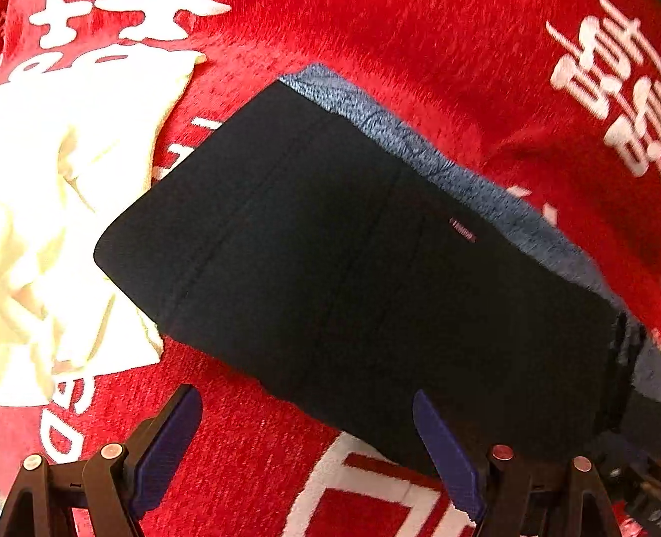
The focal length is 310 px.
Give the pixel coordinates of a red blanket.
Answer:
[429,39]

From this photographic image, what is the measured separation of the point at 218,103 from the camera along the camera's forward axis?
0.630 ft

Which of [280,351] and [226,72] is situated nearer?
[280,351]

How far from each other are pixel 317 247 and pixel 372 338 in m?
0.053

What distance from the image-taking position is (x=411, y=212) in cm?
17.1

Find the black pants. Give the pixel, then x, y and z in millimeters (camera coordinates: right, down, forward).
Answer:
(354, 273), at (12, 3, 153)

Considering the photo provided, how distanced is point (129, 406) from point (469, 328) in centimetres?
19.5

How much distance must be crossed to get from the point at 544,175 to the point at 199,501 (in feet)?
1.316

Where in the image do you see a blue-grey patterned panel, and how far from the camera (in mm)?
[453, 182], 184 mm

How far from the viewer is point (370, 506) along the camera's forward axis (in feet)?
0.467

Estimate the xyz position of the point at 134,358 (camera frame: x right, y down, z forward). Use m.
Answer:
(-0.099, 0.043, 0.128)

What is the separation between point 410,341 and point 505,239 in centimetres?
11.4

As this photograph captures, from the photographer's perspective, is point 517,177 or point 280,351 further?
point 517,177

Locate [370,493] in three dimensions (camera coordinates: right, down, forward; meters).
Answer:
(0.026, 0.130, 0.145)

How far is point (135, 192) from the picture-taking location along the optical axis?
0.150 metres

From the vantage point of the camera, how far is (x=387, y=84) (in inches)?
9.54

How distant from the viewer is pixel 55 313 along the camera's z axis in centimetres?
11.3

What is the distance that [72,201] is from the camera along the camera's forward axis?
13.4cm

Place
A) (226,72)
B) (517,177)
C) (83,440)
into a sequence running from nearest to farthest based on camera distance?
(83,440) → (226,72) → (517,177)

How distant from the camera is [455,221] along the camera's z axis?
0.597ft
